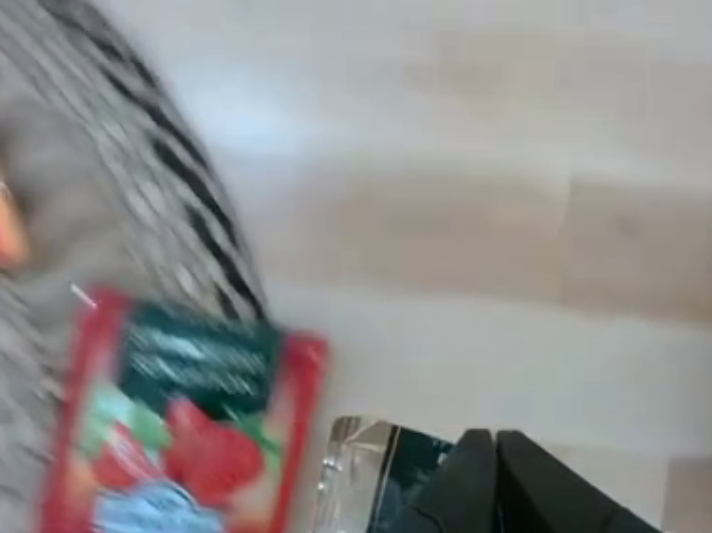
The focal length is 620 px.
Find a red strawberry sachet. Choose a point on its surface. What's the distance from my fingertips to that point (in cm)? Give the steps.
Where the fingertips would meet: at (496, 450), depth ≈ 10.9 cm
Red strawberry sachet: at (194, 385), depth ≈ 17.3 cm
Ahead = object depth - fingertip depth = 17.3 - 10.9 = 6.4 cm
Right of the fingertips ≈ -7.8 cm
Down from the fingertips ≈ -0.7 cm
Distance = √(ahead² + right² + down²) = √(6.4² + (-7.8)² + (-0.7)²) = 10.1 cm
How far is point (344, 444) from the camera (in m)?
0.18
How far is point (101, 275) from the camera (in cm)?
17.2
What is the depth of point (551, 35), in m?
0.19
